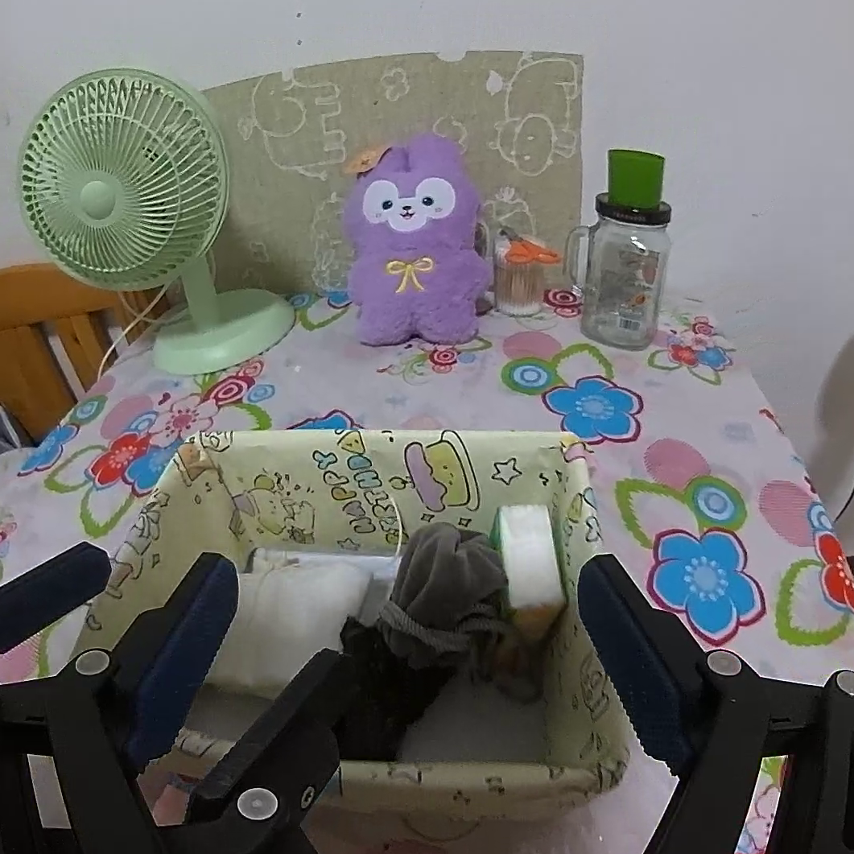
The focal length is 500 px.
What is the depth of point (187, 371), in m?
0.486
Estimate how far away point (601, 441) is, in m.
0.352
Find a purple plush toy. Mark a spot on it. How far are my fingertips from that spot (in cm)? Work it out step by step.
Where the fingertips would meet: pixel (410, 564), depth ≈ 12.9 cm
Purple plush toy: pixel (417, 277), depth ≈ 44.6 cm
Forward = object depth - fingertip depth = 44.6 - 12.9 = 31.7 cm
Right of the fingertips ≈ 0.9 cm
Down from the fingertips ≈ -17.6 cm
Straight-line distance = √(forward² + right² + down²) = √(31.7² + 0.9² + (-17.6)²) = 36.3 cm
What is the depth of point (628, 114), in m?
0.420
